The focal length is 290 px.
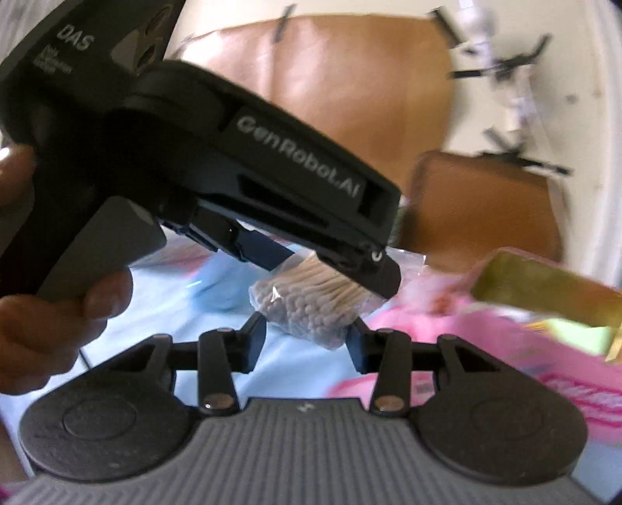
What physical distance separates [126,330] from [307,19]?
28.37 inches

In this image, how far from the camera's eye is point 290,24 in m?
0.552

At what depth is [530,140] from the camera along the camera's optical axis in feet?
1.389

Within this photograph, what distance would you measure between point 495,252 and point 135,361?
472mm

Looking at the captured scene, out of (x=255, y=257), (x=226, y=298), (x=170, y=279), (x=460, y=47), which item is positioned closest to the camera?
(x=255, y=257)

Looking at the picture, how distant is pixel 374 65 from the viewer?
50.6cm

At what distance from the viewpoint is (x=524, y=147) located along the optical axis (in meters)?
0.432

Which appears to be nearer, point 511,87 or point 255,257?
point 255,257

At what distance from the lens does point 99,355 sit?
0.181m

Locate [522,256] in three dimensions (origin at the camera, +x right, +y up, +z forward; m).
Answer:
(0.357, -0.012, 0.374)

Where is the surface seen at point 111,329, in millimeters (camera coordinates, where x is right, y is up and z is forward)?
(-171, -72, 211)

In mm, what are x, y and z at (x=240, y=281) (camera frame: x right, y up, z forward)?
(-70, -36, 317)

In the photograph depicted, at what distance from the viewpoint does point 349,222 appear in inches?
2.97

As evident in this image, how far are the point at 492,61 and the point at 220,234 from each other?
547 mm

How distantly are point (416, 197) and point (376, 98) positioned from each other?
0.222 m

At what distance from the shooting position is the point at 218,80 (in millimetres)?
60

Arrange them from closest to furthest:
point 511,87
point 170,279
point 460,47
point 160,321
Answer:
point 160,321, point 170,279, point 511,87, point 460,47

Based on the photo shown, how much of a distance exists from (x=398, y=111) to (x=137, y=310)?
55.8cm

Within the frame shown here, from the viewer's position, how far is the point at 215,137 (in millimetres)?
62

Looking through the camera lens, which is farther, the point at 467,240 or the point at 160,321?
the point at 467,240

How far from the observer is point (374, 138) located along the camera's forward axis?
0.552 metres

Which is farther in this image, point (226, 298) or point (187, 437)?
point (226, 298)
